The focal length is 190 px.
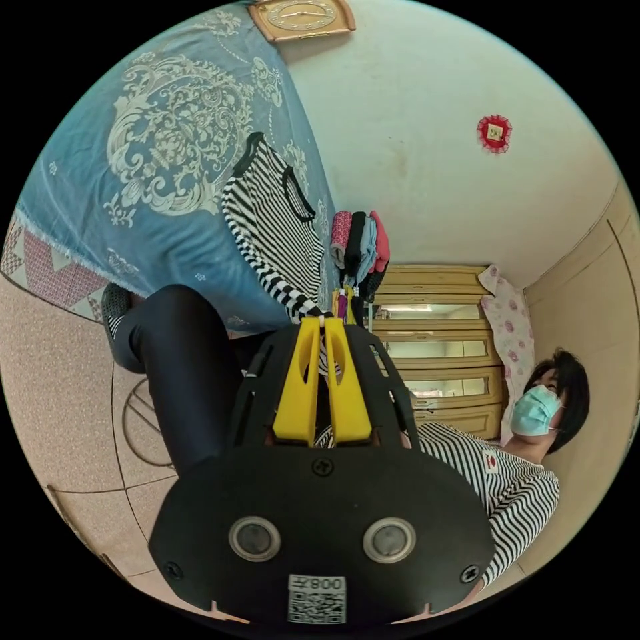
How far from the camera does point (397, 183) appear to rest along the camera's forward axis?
3.072ft

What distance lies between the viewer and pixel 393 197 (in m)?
1.053

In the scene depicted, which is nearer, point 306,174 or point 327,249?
point 306,174

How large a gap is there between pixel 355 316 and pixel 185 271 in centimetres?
92.8

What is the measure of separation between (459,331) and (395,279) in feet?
2.613

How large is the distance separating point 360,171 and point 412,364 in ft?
5.021

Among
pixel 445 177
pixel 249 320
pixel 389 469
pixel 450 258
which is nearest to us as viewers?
pixel 389 469

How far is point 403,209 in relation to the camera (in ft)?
3.751

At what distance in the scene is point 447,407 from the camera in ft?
4.470

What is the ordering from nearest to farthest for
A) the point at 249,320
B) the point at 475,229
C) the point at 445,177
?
1. the point at 249,320
2. the point at 445,177
3. the point at 475,229

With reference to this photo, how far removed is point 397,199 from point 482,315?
1.372 m

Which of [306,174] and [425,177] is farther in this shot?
[425,177]

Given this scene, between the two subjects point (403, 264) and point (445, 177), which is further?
point (403, 264)

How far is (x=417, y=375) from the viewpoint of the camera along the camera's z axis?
4.918 ft

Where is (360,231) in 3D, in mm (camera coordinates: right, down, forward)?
(229, -571, 1053)

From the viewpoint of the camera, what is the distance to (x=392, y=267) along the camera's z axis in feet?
5.887

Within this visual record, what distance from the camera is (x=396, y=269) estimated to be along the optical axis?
5.800 feet

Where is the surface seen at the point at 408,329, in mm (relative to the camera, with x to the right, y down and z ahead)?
(779, 42, 1606)

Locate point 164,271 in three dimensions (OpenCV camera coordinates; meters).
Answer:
(-0.270, -0.092, 0.243)

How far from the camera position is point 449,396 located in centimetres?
140.4

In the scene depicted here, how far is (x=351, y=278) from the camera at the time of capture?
1281 mm

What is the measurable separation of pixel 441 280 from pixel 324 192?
141.1cm

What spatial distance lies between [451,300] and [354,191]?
1.317 meters
